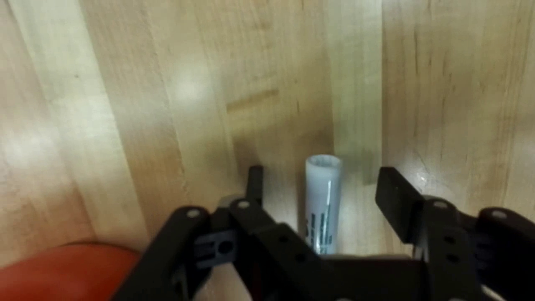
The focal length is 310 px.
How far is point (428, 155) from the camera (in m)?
0.172
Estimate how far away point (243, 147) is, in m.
0.159
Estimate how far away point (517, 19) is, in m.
0.153
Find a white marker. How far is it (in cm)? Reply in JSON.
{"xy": [324, 164], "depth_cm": 15.3}
